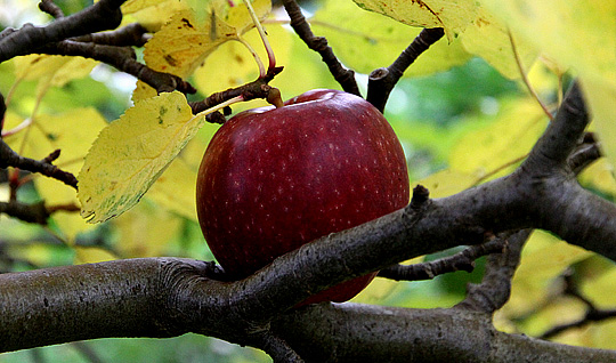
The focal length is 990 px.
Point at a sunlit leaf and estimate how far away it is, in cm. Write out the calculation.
Pixel: (134, 154)
Edges: (81, 214), (185, 98)
Size in the image = √((185 − 81)² + (214 − 98)²) = 156 px
Physical size ≈ 5.5 cm
Depth = focal length × physical size ÷ size in the image = 990 × 5.5 ÷ 156 = 34.9 cm
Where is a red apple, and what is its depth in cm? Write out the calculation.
Pixel: (297, 180)
Edges: (201, 226), (395, 135)
Size in the image = √((395 − 201)² + (226 − 135)²) = 214 px
Physical size ≈ 8.0 cm
Depth = focal length × physical size ÷ size in the image = 990 × 8.0 ÷ 214 = 37.0 cm
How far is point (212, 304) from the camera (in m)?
0.37
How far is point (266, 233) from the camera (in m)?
0.36
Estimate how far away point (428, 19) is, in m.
0.35
